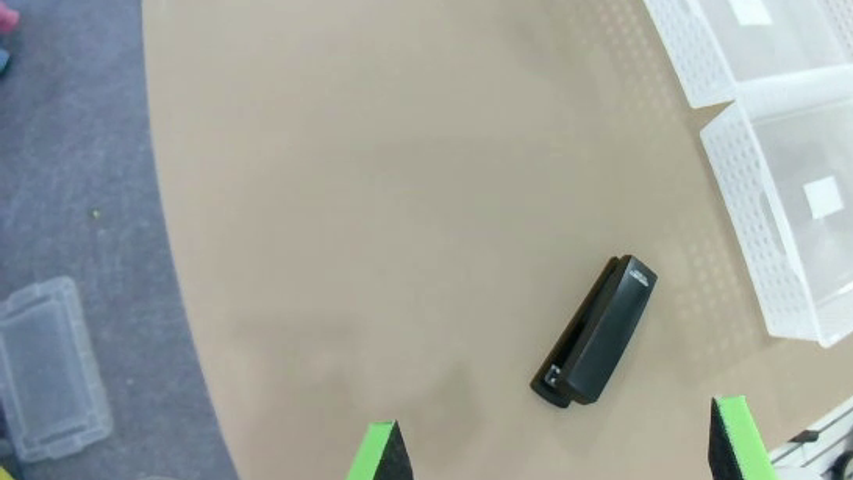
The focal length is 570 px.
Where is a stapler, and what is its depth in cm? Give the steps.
Position in the image: (597, 332)
Endpoints: (554, 406), (644, 265)
Size in pixels = √((644 − 554)² + (406 − 265)²) = 167 px
True size ≈ 12.1 cm
Distance from the camera = focal length × true size ÷ size in pixels = 570 × 12.1 ÷ 167 = 41.3 cm
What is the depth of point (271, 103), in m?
0.387
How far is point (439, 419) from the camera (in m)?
0.387
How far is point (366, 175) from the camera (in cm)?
39.8
